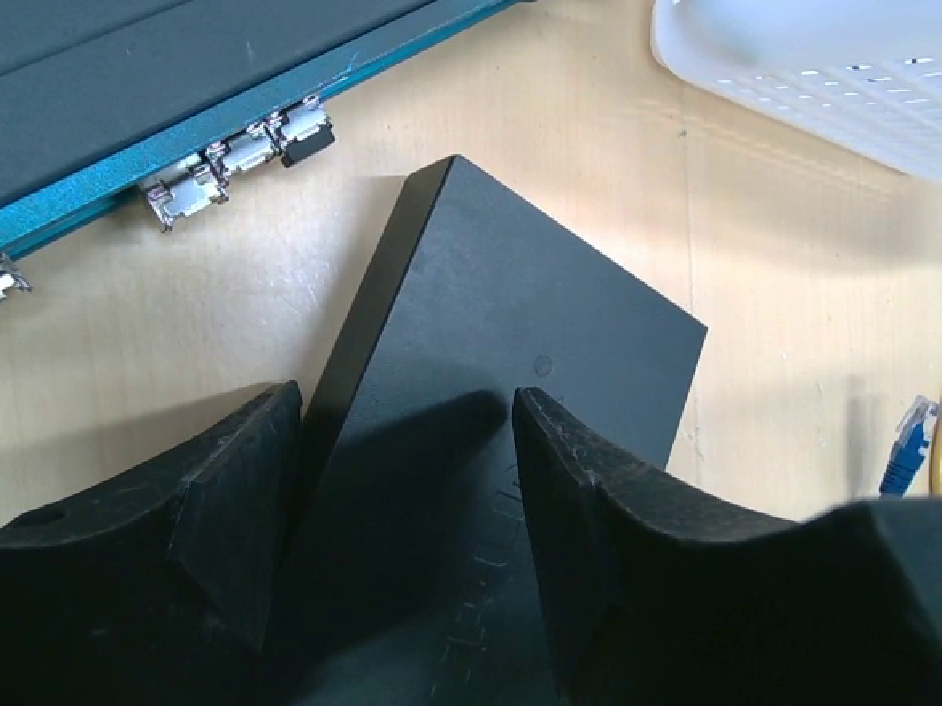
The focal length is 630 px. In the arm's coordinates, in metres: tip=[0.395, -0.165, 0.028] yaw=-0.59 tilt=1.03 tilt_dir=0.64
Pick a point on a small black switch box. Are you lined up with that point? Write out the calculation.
Small black switch box: pixel (517, 345)
Where the gripper would land, going straight down: (408, 398)
Error right in the image: about 0.025 m
Error up in the image: about 0.012 m
Image right, in the arm's axes = (cos(yaw), sin(yaw)) = (cos(-0.59), sin(-0.59)) = (0.831, -0.556)
Image up, in the arm's axes = (-sin(yaw), cos(yaw)) = (0.556, 0.831)
Move = error right * image right + error up * image up = 0.025 * (0.831, -0.556) + 0.012 * (0.556, 0.831) = (0.027, -0.004) m
Target = tip + move = (0.395, -0.165) + (0.027, -0.004) = (0.422, -0.169) m
Distance to move = sqrt(0.027^2 + (-0.004)^2) = 0.027 m
Lined up (within 0.02 m)? 0.027 >= 0.02, so no
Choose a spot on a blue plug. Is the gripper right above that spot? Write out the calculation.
Blue plug: pixel (909, 442)
Where the gripper would land, going straight down: (408, 398)
Error right in the image: about 0.228 m
Error up in the image: about -0.026 m
Image right, in the arm's axes = (cos(yaw), sin(yaw)) = (cos(-0.59), sin(-0.59)) = (0.831, -0.556)
Image up, in the arm's axes = (-sin(yaw), cos(yaw)) = (0.556, 0.831)
Move = error right * image right + error up * image up = 0.228 * (0.831, -0.556) + (-0.026) * (0.556, 0.831) = (0.175, -0.148) m
Target = tip + move = (0.395, -0.165) + (0.175, -0.148) = (0.570, -0.313) m
Distance to move = sqrt(0.175^2 + (-0.148)^2) = 0.229 m
Lined up (within 0.02 m)? 0.229 >= 0.02, so no
